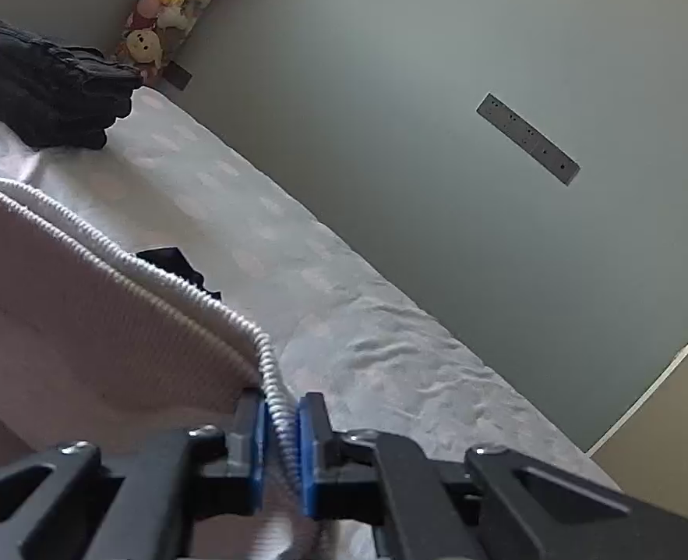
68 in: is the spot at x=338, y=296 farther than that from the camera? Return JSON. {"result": false}
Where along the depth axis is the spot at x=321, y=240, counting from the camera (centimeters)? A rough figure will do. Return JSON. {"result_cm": 132}
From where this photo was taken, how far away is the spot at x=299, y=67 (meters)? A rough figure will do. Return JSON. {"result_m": 2.17}
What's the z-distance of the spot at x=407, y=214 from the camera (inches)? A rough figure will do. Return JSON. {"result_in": 84}
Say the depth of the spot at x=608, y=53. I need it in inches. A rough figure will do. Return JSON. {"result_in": 72}
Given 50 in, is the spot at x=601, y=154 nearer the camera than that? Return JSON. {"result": false}
